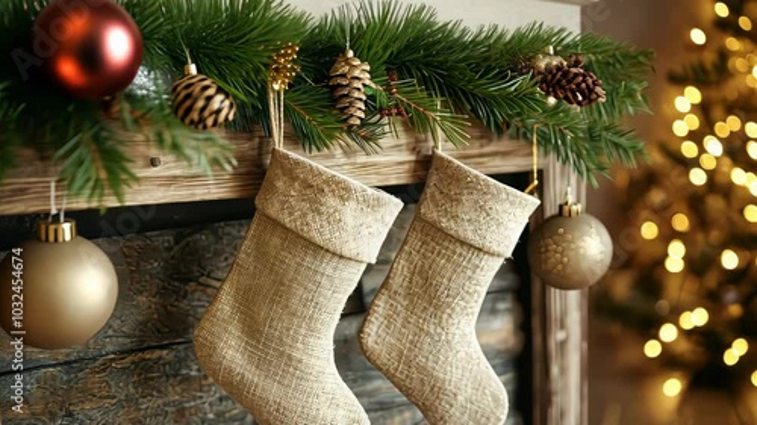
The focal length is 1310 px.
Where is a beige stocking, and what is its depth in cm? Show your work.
Pixel: (445, 295)
Opposite edges: (427, 419), (467, 168)
Size in the image = √((467 - 427)² + (419 - 168)²) = 254 px
True size ≈ 28.4 cm
Depth = focal length × true size / size in the image = 1310 × 28.4 / 254 = 146.5 cm
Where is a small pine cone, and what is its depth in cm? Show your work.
Pixel: (350, 86)
Opposite edges: (347, 50), (353, 124)
Size in the image = √((353 - 347)² + (124 - 50)²) = 74 px
True size ≈ 7.7 cm
Depth = focal length × true size / size in the image = 1310 × 7.7 / 74 = 136.3 cm
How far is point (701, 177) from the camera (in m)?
2.01
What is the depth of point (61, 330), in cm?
117.0
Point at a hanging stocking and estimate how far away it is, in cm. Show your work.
Pixel: (294, 289)
Opposite edges: (267, 422), (282, 89)
Size in the image = √((282 - 267)² + (422 - 89)²) = 333 px
True size ≈ 34.6 cm
Depth = focal length × true size / size in the image = 1310 × 34.6 / 333 = 136.1 cm
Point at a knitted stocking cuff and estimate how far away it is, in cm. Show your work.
Pixel: (326, 206)
Opposite edges: (265, 177), (385, 235)
Size in the image = √((385 - 265)² + (235 - 177)²) = 133 px
True size ≈ 13.6 cm
Depth = focal length × true size / size in the image = 1310 × 13.6 / 133 = 134.0 cm
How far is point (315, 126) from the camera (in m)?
1.36
